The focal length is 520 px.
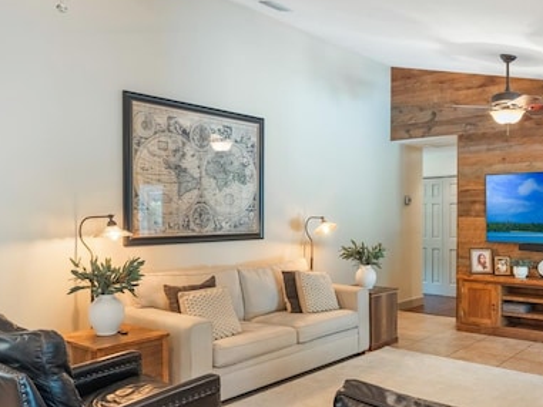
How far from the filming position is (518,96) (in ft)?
15.5

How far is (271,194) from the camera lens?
5.56 metres

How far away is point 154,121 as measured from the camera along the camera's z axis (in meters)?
4.57

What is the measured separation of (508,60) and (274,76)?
2376mm

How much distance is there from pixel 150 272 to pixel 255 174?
152cm

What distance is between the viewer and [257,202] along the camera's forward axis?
538cm

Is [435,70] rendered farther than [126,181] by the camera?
Yes

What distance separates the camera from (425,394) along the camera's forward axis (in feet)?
12.5

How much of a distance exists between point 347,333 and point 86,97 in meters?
3.01

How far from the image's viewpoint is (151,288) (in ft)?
13.8

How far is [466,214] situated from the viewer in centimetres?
640

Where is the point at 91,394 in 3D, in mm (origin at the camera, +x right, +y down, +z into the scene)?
(-907, 984, 2752)

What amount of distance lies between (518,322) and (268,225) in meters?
3.13

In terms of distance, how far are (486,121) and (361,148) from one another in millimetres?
1601

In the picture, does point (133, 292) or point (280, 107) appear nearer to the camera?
point (133, 292)

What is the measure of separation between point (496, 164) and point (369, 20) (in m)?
2.67

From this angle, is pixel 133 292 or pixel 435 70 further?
pixel 435 70

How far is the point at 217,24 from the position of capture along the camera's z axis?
5078 mm

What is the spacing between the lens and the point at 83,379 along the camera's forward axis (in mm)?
2785

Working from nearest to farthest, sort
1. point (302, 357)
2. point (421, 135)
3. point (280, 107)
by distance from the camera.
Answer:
point (302, 357), point (280, 107), point (421, 135)

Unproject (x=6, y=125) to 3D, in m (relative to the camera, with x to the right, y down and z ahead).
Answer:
(-1.78, -0.52, 3.80)

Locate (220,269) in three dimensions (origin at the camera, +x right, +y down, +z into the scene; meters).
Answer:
(-0.45, 0.60, 4.77)

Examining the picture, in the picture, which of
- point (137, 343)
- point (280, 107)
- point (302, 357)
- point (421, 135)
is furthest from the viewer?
point (421, 135)
